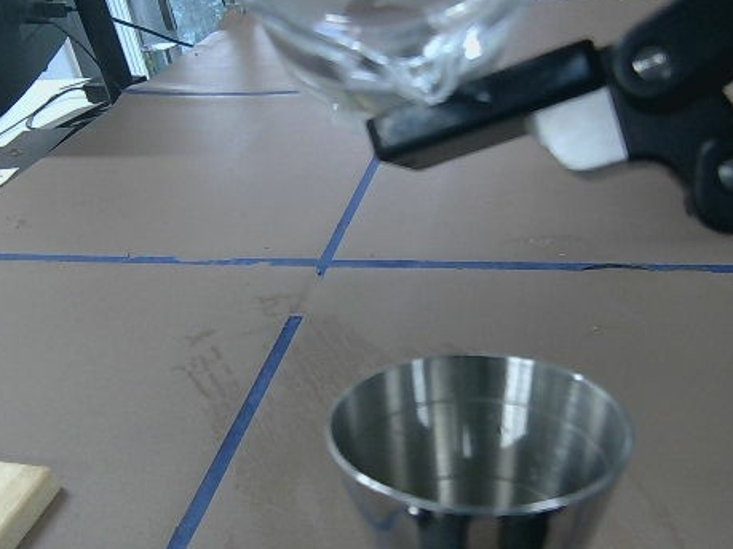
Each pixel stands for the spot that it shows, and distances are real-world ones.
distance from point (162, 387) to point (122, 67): 29.8 in
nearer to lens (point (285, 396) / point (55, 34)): Point (285, 396)
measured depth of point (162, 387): 19.7 in
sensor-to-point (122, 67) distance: 44.0 in
